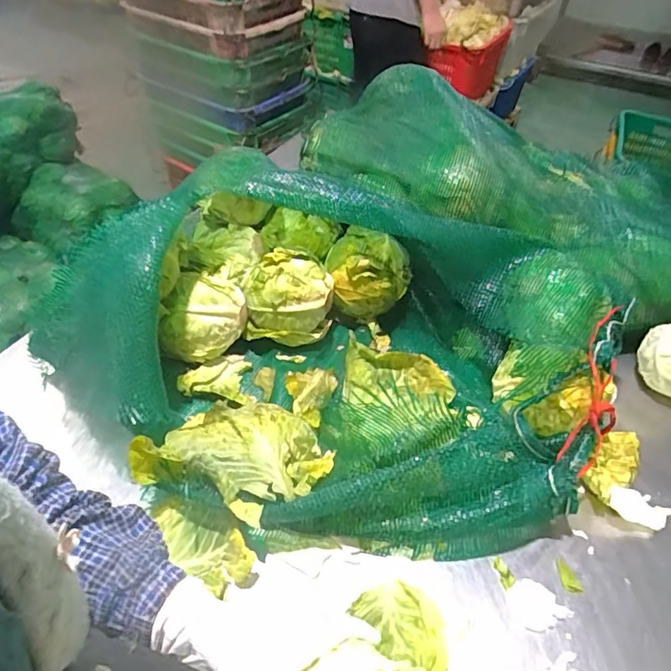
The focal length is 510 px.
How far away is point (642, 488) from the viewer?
2.087 ft

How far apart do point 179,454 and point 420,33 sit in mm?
1802

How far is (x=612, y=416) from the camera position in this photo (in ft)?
2.078

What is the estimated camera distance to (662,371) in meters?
0.695

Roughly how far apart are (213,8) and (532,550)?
174.4cm

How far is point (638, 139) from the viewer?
84.85 inches

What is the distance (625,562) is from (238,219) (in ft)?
2.249

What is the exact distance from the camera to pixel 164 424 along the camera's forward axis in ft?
1.958

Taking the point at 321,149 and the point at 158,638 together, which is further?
the point at 321,149

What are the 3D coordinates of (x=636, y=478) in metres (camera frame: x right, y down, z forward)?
(0.376, 0.178, 0.641)

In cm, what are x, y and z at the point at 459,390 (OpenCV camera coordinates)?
(17.6, 7.8, 72.7)

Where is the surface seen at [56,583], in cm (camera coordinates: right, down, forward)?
(-14.9, 13.2, 27.6)

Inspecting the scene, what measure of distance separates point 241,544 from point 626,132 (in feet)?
7.579

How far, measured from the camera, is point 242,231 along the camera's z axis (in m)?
0.799

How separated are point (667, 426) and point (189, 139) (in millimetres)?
2087

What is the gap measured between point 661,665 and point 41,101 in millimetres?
2094

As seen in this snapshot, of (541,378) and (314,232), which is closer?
(541,378)

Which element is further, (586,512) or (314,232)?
(314,232)

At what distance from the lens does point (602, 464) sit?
2.135 feet

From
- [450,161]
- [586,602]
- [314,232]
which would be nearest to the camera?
[586,602]

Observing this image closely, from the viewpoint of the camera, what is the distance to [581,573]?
22.70 inches

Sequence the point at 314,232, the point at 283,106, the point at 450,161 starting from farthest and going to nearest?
the point at 283,106, the point at 314,232, the point at 450,161

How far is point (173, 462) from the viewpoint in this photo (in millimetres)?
561
